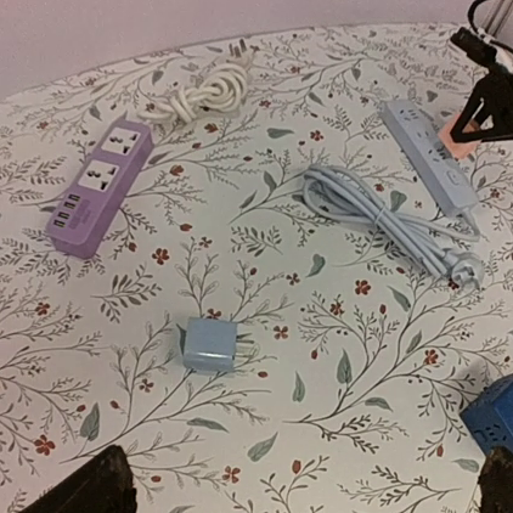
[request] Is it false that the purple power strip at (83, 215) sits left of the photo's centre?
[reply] No.
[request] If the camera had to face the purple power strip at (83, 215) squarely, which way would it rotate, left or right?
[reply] Left.
